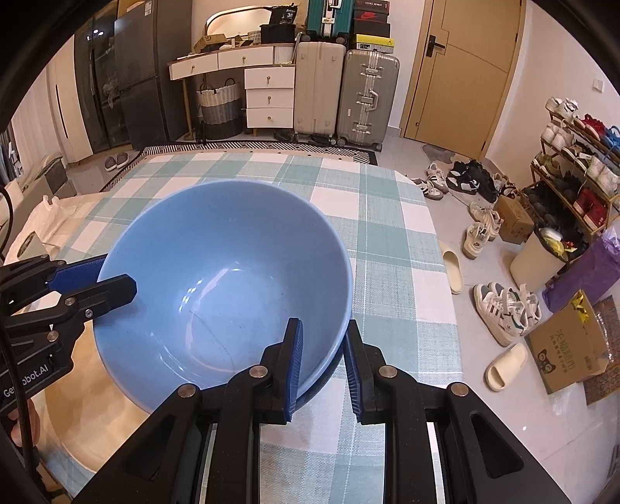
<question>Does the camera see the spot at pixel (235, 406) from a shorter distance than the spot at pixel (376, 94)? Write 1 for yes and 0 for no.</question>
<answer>1</answer>
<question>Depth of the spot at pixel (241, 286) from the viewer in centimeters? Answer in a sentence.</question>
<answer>By my estimate, the spot at pixel (241, 286) is 20.5 cm from the camera.</answer>
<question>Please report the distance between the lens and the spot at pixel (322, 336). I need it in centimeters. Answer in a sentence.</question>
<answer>The z-distance from the camera to the spot at pixel (322, 336) is 14.3 cm.</answer>
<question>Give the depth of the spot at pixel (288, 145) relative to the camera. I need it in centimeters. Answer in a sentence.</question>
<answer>The spot at pixel (288, 145) appears at a camera distance of 163.3 cm.</answer>
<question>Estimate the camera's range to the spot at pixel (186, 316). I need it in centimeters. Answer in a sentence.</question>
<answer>In camera coordinates, the spot at pixel (186, 316) has a depth of 18.6 cm.</answer>
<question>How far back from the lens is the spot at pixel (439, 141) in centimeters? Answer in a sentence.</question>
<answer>In this image, the depth of the spot at pixel (439, 141) is roughly 202.6 cm.</answer>
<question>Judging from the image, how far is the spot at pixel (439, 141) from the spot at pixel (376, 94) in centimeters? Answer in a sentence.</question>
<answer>Measured point to point, the spot at pixel (439, 141) and the spot at pixel (376, 94) are 112.3 cm apart.</answer>
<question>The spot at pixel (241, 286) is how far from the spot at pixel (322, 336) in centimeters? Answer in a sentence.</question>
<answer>Going straight from the spot at pixel (322, 336) to the spot at pixel (241, 286) covers 9.9 cm.</answer>
